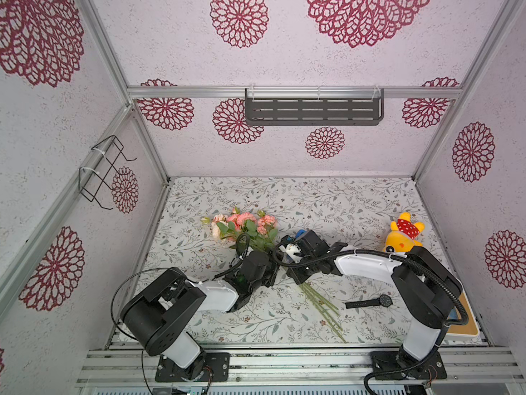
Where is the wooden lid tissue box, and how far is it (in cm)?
(469, 331), 76.2 cm
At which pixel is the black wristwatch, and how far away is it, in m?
(384, 300), 0.872 m
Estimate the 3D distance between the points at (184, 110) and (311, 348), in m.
0.936
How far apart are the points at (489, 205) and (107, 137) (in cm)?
124.3
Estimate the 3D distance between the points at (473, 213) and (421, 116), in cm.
41.4
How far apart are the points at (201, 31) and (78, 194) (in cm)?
58.9
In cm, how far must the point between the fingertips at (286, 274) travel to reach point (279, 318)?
14.3
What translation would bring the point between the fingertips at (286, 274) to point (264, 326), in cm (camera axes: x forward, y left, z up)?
-7.7, 7.4, -14.2
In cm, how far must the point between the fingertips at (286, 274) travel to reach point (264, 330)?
18.9
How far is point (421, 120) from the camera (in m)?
1.065
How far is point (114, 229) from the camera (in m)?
0.918
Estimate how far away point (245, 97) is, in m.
0.913
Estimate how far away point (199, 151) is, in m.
1.160
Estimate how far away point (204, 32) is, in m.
0.816
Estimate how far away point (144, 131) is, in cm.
105.3
